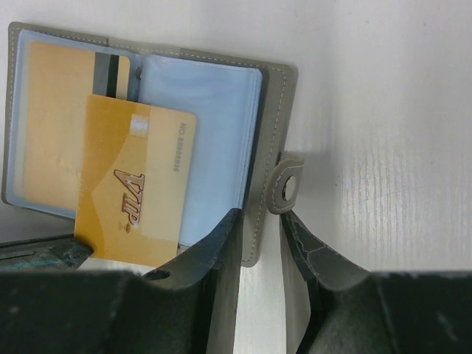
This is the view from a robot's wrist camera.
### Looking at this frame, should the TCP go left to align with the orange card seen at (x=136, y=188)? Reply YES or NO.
YES

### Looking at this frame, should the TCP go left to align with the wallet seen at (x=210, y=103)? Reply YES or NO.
YES

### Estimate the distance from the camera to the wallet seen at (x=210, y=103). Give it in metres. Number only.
0.153

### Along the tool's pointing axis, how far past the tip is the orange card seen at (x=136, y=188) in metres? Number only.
0.019

